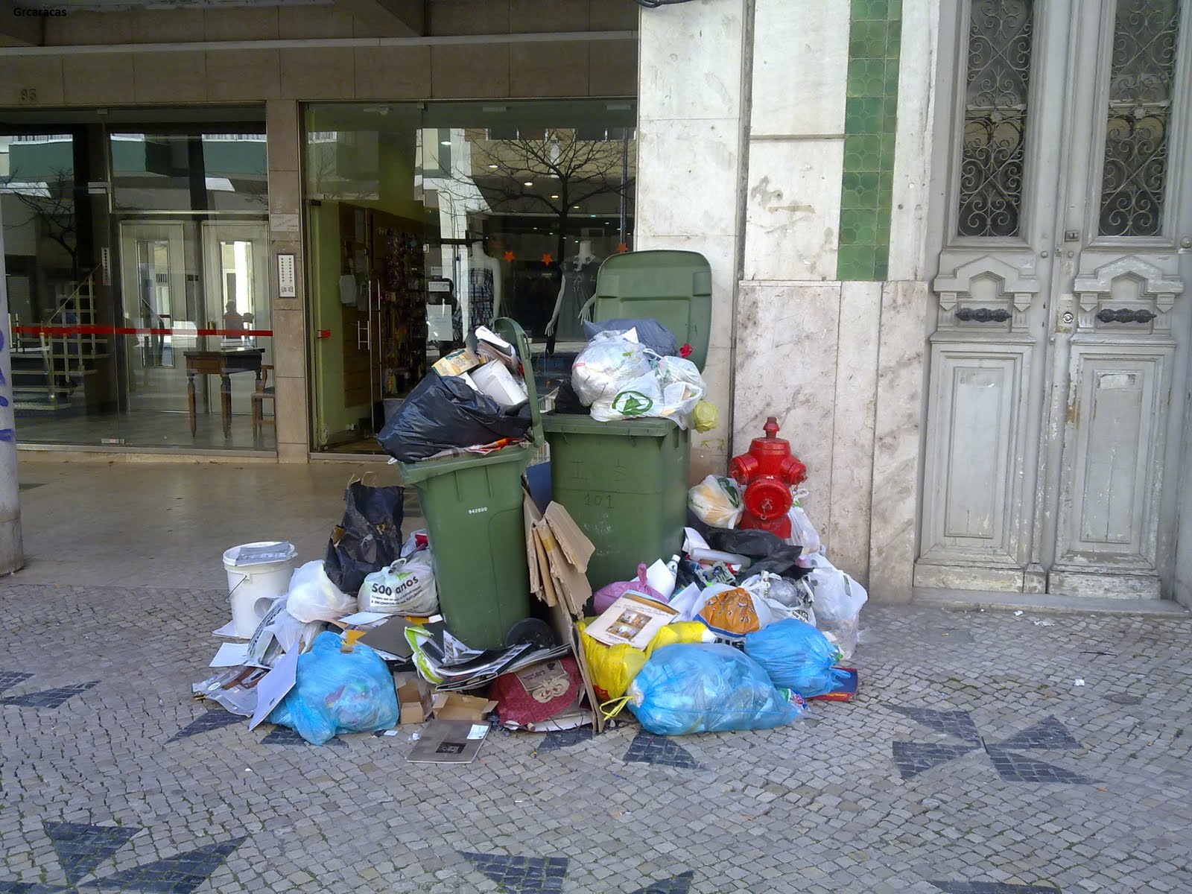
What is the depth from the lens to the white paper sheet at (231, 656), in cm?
449.6
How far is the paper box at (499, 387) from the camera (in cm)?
408.6
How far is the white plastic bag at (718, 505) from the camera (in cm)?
515.2
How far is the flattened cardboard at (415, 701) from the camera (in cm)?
390.2
